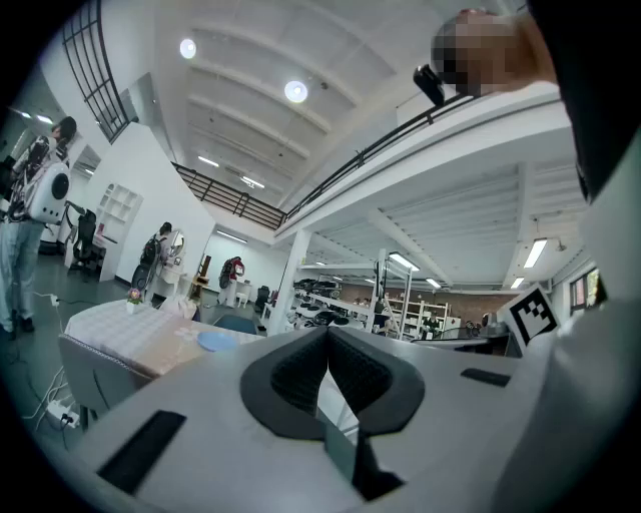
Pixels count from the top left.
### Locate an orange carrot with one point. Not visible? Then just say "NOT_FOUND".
NOT_FOUND

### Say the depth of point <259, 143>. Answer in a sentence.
The distance between the lens and point <259, 143> is 5.15 m.

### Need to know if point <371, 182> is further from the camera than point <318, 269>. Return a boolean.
False

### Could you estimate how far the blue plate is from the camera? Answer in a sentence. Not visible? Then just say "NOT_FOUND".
From the lens, the blue plate is about 0.77 m away.

